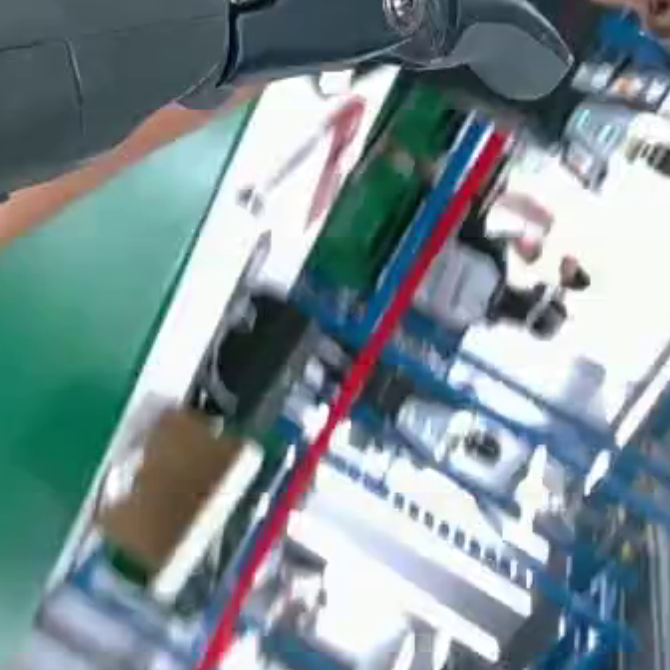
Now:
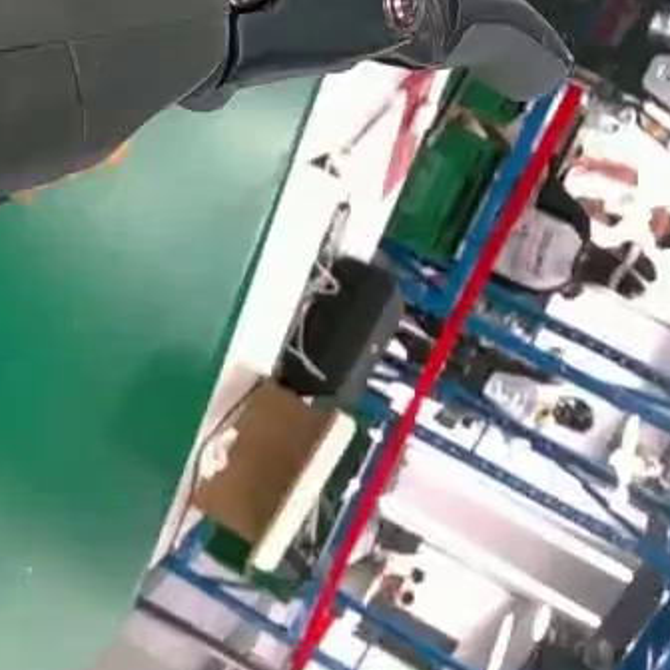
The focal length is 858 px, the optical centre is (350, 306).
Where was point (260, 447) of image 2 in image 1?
[166, 473]
